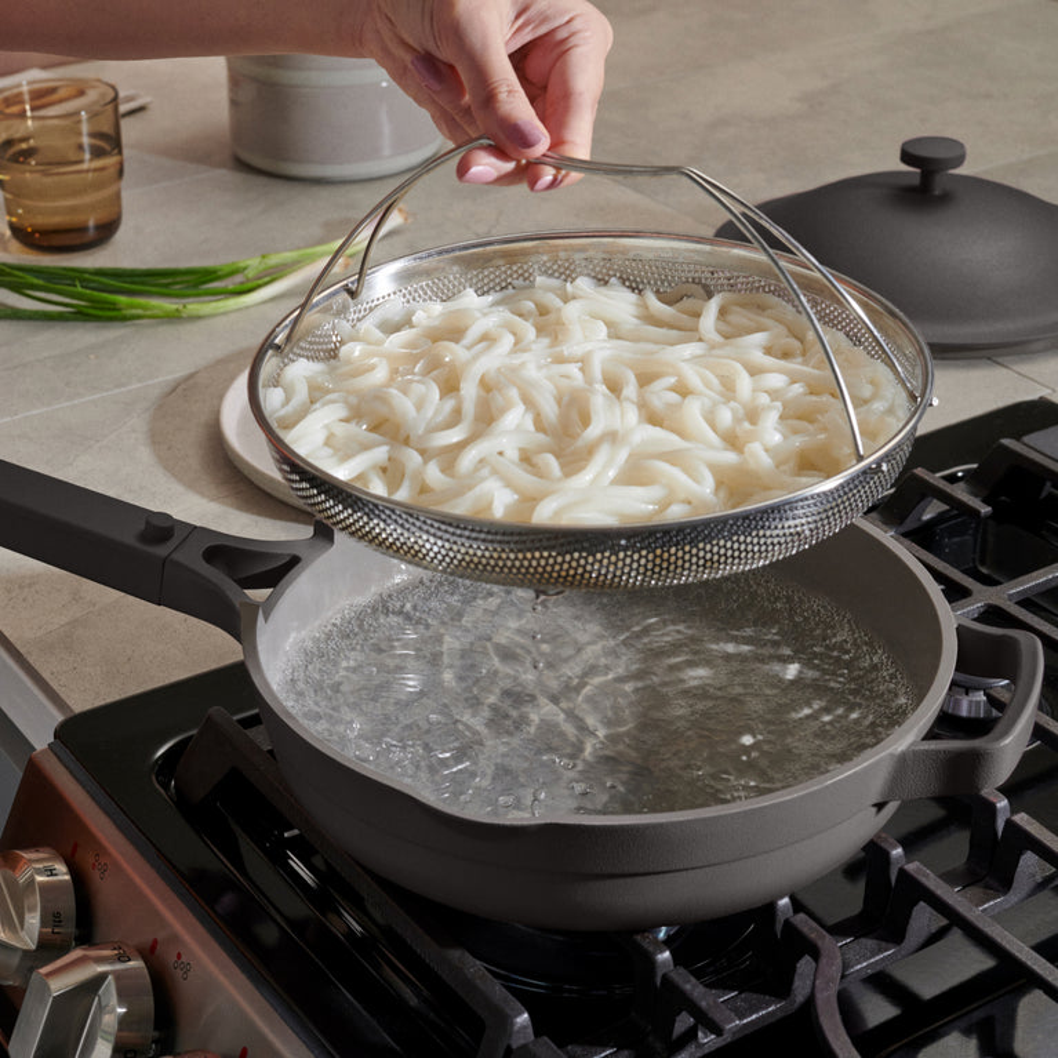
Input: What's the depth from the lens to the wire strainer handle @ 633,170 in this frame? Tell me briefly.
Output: Approximately 76.1cm.
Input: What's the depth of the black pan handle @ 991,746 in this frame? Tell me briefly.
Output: Approximately 71.3cm.
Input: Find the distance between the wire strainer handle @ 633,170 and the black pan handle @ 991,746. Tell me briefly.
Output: I get 23.0cm.
